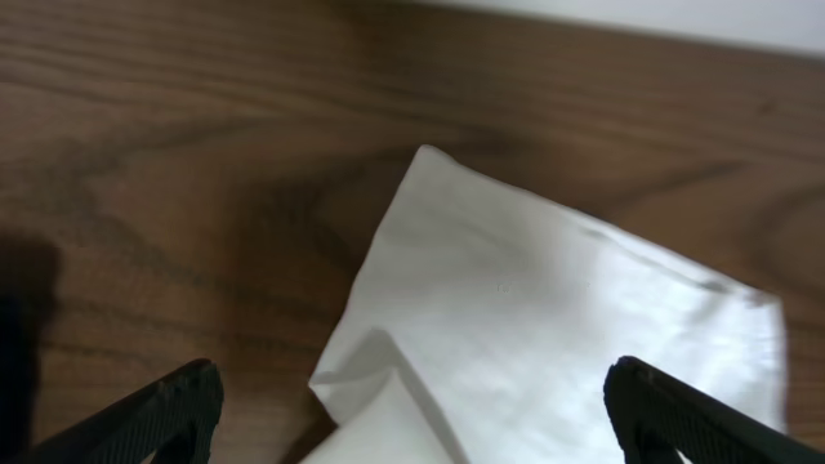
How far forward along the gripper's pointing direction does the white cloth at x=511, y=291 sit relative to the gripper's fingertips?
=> about 7.2 centimetres
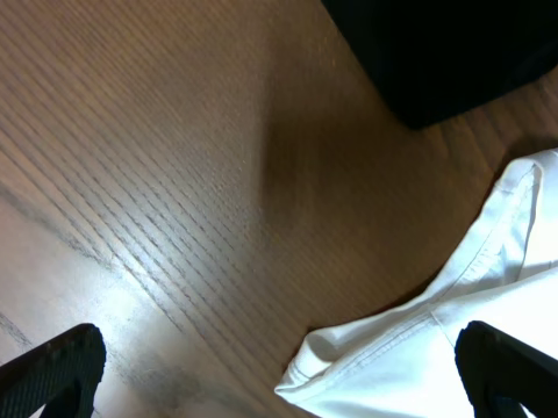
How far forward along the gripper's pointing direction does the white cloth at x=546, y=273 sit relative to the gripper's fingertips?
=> about 11.0 centimetres
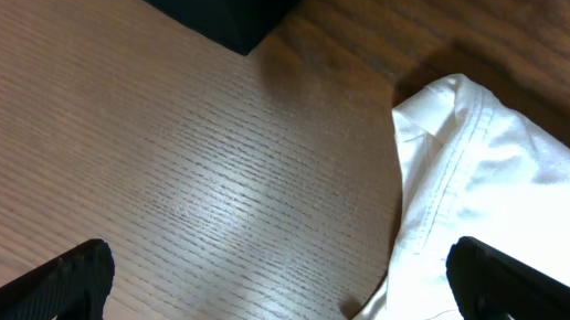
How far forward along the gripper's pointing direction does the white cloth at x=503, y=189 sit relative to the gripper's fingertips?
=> about 6.6 centimetres
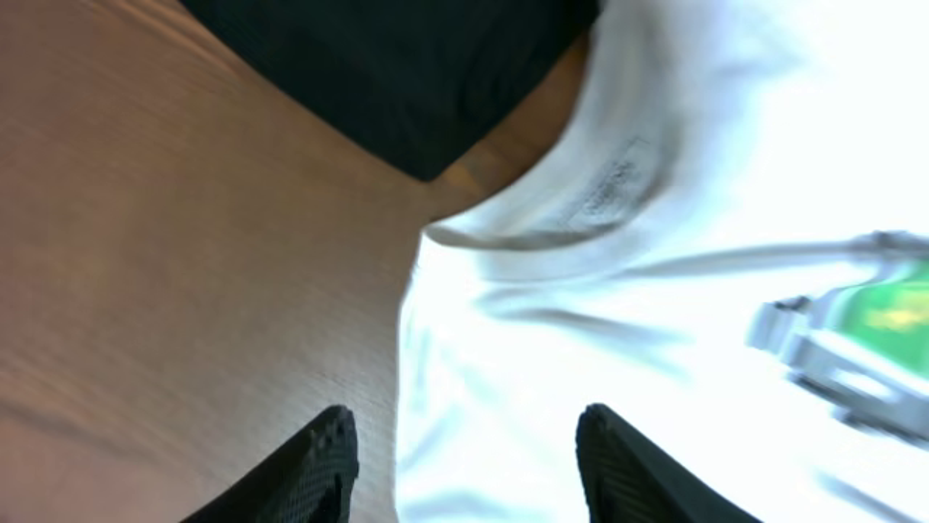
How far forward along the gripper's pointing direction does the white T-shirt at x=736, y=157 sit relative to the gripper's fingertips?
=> about 14.6 centimetres
